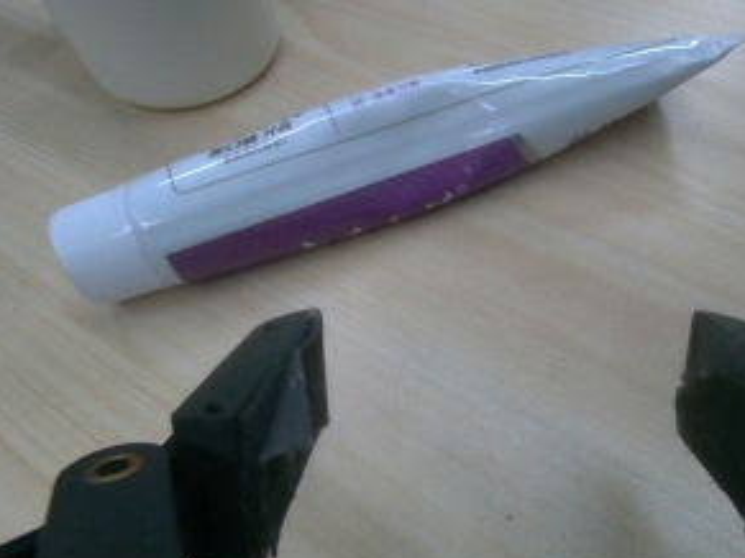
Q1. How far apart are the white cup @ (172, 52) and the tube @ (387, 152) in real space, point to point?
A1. 8.7 centimetres

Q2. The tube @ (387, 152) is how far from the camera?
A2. 15.2 centimetres

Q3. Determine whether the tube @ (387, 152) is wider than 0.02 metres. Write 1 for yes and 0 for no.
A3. 1

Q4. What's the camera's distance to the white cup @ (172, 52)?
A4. 17.8 centimetres

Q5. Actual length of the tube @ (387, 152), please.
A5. 19.7 centimetres

